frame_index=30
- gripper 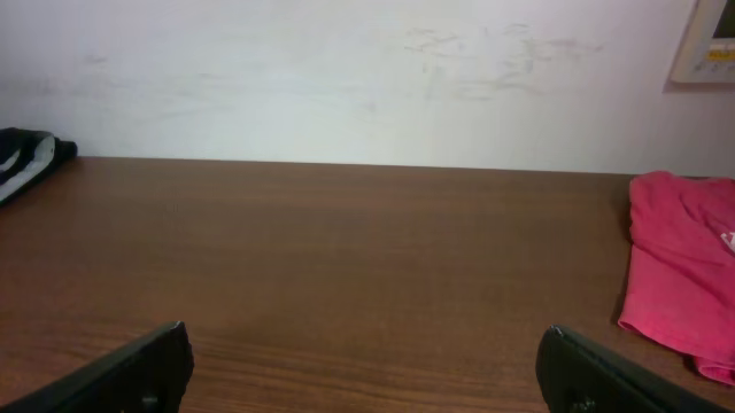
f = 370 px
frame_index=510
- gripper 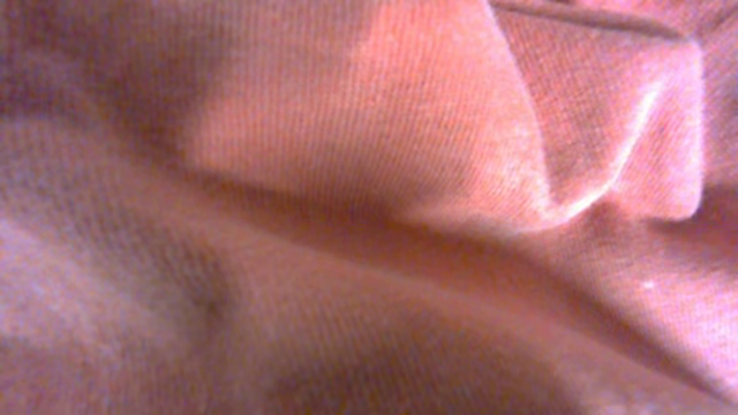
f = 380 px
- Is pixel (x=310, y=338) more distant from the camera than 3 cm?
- yep
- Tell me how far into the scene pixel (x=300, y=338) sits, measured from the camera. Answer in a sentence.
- Pixel (x=300, y=338) appears at a camera distance of 6.0 cm.
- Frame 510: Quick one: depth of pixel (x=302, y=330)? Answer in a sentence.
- Along the camera's viewing axis, pixel (x=302, y=330) is 6.1 cm out.
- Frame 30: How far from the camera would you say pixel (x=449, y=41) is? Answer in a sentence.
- Along the camera's viewing axis, pixel (x=449, y=41) is 53.1 cm out.
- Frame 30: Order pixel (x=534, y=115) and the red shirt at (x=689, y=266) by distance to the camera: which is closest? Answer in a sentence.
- Of the two, pixel (x=534, y=115) and the red shirt at (x=689, y=266), the one nearest the camera is the red shirt at (x=689, y=266).
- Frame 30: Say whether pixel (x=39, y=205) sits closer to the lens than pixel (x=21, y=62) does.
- yep
